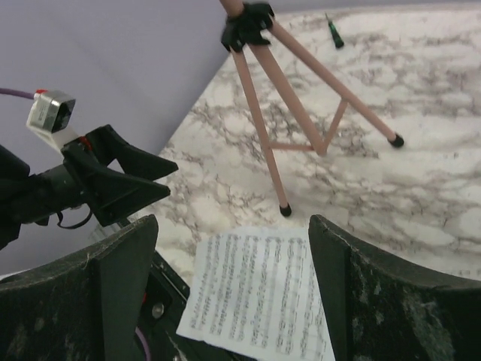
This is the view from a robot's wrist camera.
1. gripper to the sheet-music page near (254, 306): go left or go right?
Right
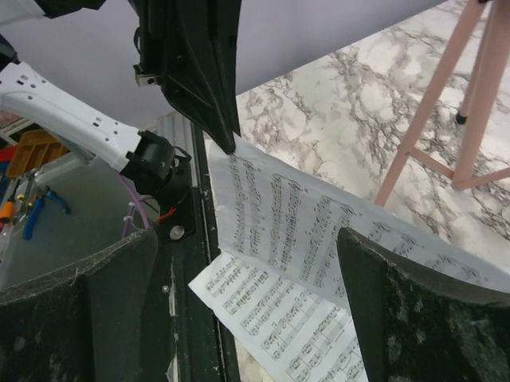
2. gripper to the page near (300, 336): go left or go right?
Right
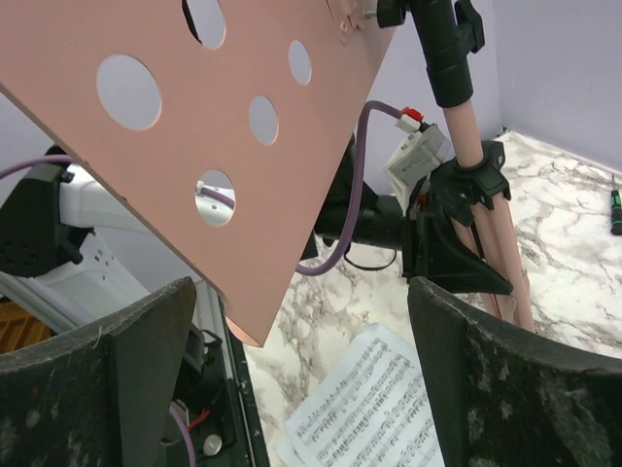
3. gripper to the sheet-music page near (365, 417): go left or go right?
Right
